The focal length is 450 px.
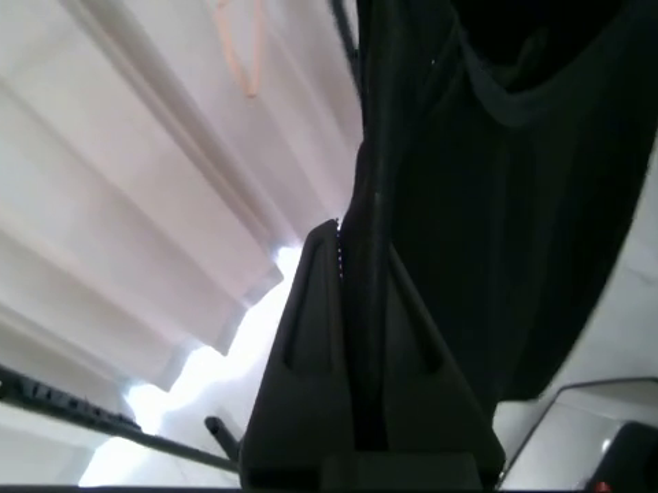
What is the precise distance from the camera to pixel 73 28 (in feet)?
2.44

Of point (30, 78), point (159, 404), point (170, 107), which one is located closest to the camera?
point (30, 78)

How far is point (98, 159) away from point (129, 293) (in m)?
0.36

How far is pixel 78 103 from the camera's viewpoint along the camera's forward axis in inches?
31.70

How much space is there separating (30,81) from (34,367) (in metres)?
0.66

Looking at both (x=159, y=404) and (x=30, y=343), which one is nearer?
(x=30, y=343)

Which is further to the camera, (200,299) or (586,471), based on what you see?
(200,299)

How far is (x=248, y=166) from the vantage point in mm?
1138

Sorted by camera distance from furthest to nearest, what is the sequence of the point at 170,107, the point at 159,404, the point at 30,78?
1. the point at 159,404
2. the point at 170,107
3. the point at 30,78

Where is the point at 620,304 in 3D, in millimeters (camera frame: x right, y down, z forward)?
(690, 139, 1080)

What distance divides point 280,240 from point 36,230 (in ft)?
2.13

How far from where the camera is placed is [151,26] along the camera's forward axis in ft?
2.73

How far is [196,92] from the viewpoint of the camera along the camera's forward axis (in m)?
0.96

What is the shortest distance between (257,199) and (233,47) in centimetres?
39.3

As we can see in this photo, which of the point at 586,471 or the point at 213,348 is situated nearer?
the point at 586,471

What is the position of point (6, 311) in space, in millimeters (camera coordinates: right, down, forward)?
(-688, 139, 901)

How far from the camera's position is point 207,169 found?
1060 mm

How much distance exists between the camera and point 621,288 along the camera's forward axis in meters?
1.10

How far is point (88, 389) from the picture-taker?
3.719 ft

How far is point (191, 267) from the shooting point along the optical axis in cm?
115.3

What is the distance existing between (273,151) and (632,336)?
37.89 inches

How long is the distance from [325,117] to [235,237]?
0.43 m

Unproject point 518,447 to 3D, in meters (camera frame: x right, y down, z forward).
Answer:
(0.398, 0.422, 0.944)
